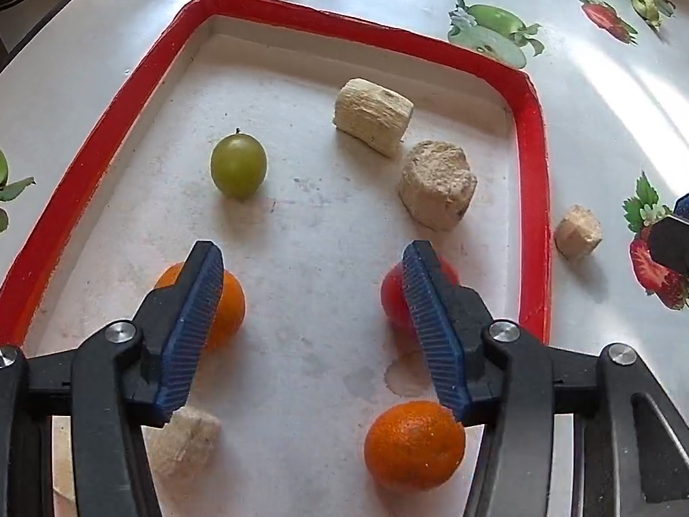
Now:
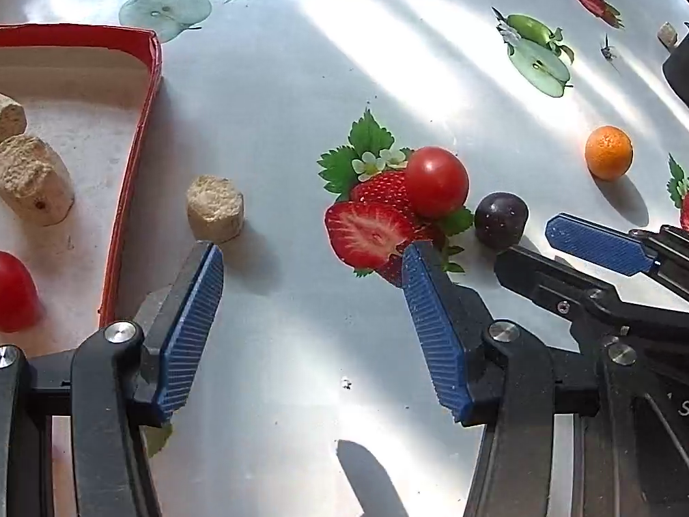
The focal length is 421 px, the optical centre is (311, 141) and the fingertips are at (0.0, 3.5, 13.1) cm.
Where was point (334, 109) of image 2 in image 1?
[625, 167]
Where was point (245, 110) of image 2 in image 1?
[573, 156]
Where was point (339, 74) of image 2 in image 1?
[622, 138]
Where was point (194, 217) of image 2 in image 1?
[576, 237]
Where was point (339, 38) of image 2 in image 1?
[616, 108]
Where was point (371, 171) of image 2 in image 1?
[649, 219]
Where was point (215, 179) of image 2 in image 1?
[584, 209]
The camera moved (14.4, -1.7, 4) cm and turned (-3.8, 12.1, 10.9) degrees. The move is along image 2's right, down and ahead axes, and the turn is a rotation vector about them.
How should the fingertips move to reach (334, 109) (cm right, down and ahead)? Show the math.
In image 1: (625, 167)
Lens distortion: too large to triangulate
Depth by eye ~ 22.3 cm
Right of the camera = (x - centre x) * depth / focal length = (334 - 311) * 22.3 / 421 = 1.2 cm
Down from the camera = (y - centre y) * depth / focal length = (109 - 141) * 22.3 / 421 = -1.7 cm
Offset = (right, down, depth) - fingertips = (1.2, -1.7, 22.3) - (0.0, 3.5, 13.1) = (1.2, -5.2, 9.2) cm
Would the fingertips close on that exact spot? no
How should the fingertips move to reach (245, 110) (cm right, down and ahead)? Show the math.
In image 1: (573, 156)
Lens distortion: too large to triangulate
Depth by eye ~ 21.5 cm
Right of the camera = (x - centre x) * depth / focal length = (245 - 311) * 21.5 / 421 = -3.4 cm
Down from the camera = (y - centre y) * depth / focal length = (110 - 141) * 21.5 / 421 = -1.6 cm
Offset = (right, down, depth) - fingertips = (-3.4, -1.6, 21.5) - (0.0, 3.5, 13.1) = (-3.4, -5.1, 8.4) cm
Would the fingertips close on that exact spot? no
